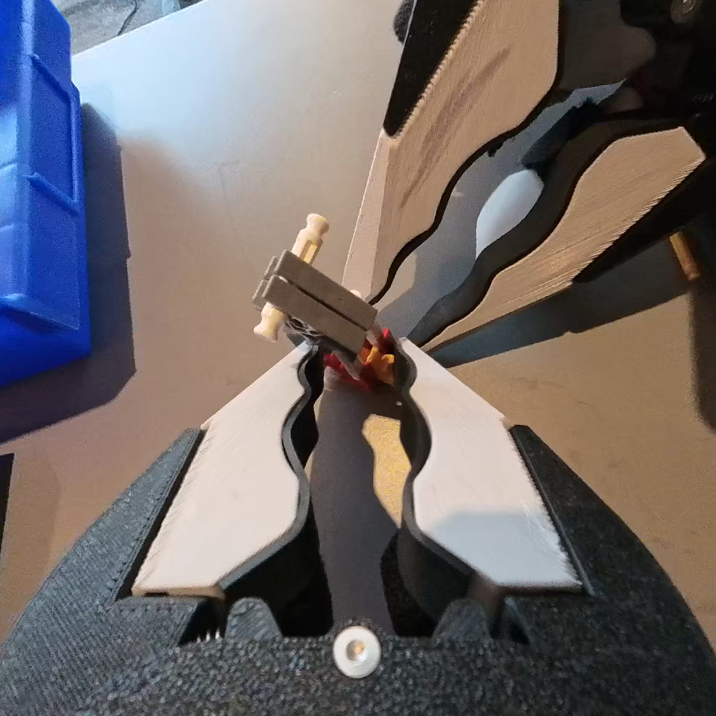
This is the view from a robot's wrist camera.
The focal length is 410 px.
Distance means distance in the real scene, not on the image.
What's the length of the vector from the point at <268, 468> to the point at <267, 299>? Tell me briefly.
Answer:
That's roughly 3.9 centimetres.
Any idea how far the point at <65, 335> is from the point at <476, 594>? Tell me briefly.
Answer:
Straight line: 19.0 centimetres.
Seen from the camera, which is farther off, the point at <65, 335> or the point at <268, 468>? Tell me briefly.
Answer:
The point at <65, 335>, it's more distant.
